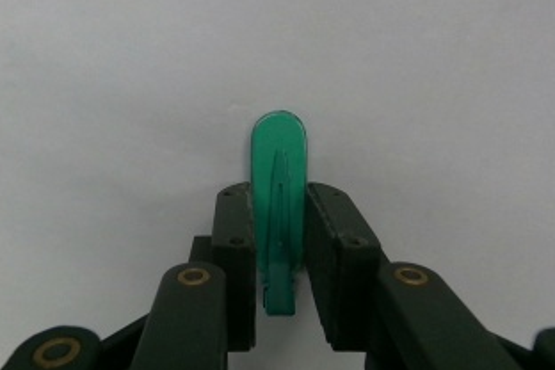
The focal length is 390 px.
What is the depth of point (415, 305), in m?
0.063
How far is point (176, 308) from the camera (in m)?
0.063
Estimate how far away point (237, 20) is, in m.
0.103
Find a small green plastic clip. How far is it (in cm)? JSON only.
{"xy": [280, 203], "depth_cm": 8.9}
